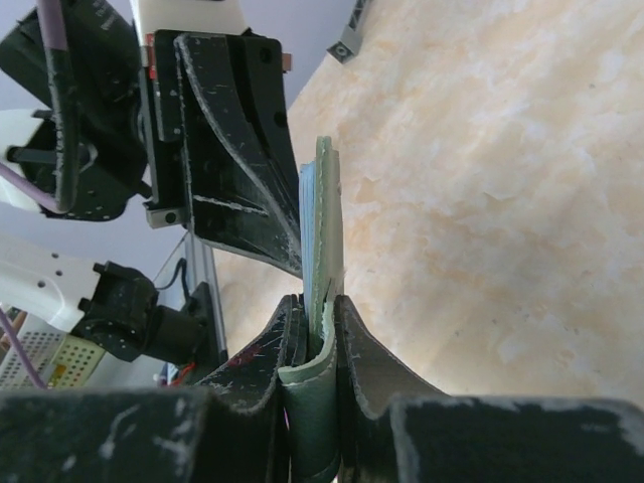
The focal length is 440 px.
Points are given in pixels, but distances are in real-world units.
[request] Give an estimate of the distance between point <408, 78> and point <372, 386>. Answer in a sentence.
[reply] The straight-line distance between point <408, 78> and point <372, 386> is 42.9 cm.
[request] Determine the distance from point <141, 259> to point <233, 325>. Answer in a sentence.
[reply] Going straight from point <141, 259> to point <233, 325> covers 38.4 cm.
[request] Point <141, 259> vs point <233, 325>: how much deeper into the scene is the first? Answer in a sentence.
[reply] Along the optical axis, point <141, 259> is offset behind point <233, 325> by 29.8 cm.
[request] Determine whether point <497, 337> is positioned farther from the camera than point <408, 78>.
[reply] No
[request] Which is closer to where the photo was taken from, point <432, 259> or point <407, 59>? Answer in a sentence.
[reply] From the camera's viewpoint, the closer of point <432, 259> and point <407, 59> is point <432, 259>.
